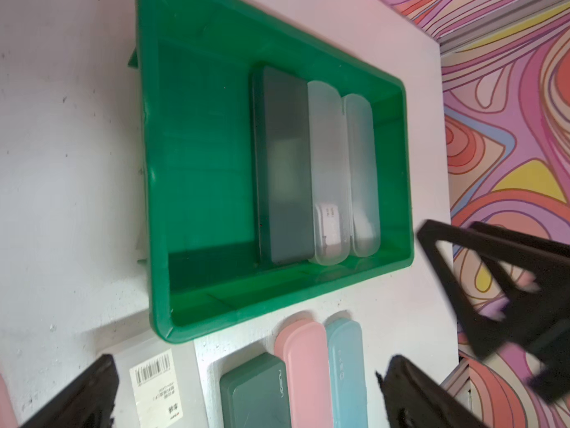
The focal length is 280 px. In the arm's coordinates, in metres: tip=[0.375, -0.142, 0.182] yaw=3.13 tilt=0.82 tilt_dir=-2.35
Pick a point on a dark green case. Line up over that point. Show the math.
Dark green case: at (255, 401)
Where the gripper would land: (152, 310)
Offset right in the image ~ 0.115 m
Offset up in the image ~ -0.106 m
Image right, in the arm's axes = (cos(yaw), sin(yaw)) = (cos(3.13), sin(3.13)) = (-1.000, 0.012)
Image up, in the arm's axes = (-sin(yaw), cos(yaw)) = (-0.012, -1.000)
Move = offset right * image right + offset up * image up = 0.115 * (-1.000, 0.012) + (-0.106) * (-0.012, -1.000) = (-0.114, 0.107) m
Goal = tip + move = (0.375, -0.142) + (-0.114, 0.107) = (0.261, -0.035) m
Length of the move = sqrt((-0.114)**2 + 0.107**2) = 0.156 m
Lined up to begin with (within 0.02 m)? 0.156 >= 0.02, so no
